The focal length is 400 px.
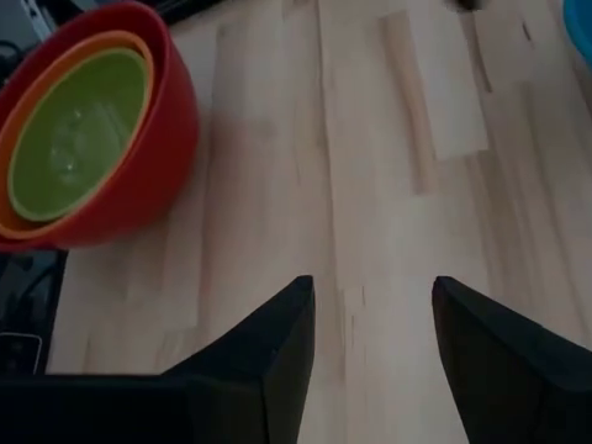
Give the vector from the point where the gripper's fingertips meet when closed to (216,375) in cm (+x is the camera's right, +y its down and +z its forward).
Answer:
(-3.2, 0.3, -4.9)

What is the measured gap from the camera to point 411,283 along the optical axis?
0.293 m

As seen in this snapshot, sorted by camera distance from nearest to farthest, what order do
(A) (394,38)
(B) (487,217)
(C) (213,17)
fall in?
(B) (487,217) → (A) (394,38) → (C) (213,17)

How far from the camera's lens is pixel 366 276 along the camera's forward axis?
0.310 meters

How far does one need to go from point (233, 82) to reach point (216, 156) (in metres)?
0.094

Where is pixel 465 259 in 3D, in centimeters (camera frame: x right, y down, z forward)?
(12.3, 2.7, 28.0)

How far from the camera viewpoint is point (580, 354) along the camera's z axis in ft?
0.198

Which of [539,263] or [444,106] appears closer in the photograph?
[539,263]

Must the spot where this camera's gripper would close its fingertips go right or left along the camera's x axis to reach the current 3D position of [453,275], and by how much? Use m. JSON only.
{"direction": "right", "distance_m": 0.093}

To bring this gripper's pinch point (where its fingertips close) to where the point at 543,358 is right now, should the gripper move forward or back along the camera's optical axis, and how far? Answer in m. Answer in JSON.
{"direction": "back", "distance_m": 0.048}

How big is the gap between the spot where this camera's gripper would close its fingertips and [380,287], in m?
0.202

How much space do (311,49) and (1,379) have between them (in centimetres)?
43.5

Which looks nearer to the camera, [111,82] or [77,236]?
[77,236]

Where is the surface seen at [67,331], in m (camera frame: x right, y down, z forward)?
(-0.239, 0.115, 0.443)

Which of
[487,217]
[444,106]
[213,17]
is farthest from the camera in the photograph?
[213,17]

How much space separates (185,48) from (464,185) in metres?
0.403

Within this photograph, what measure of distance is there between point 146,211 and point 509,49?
0.339 metres

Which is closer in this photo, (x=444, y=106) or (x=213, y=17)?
(x=444, y=106)

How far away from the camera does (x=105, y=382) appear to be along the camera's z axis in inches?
1.45

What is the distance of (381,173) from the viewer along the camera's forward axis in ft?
1.100

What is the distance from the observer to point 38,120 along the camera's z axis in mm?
436

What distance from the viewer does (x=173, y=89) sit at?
336mm

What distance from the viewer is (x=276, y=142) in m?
0.401

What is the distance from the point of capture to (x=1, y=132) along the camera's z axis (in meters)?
0.421

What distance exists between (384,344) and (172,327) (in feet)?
0.660

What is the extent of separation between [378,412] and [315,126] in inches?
9.97

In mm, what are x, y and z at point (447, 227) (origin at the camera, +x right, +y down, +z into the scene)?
(114, 4, 294)
